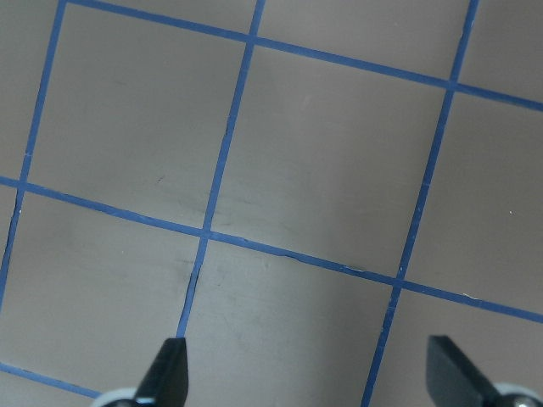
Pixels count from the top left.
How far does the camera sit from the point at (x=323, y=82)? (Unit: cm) 46.6
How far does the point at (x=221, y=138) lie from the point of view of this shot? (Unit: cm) 47.7
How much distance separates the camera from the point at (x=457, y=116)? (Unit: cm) 45.8
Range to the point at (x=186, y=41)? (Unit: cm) 47.4
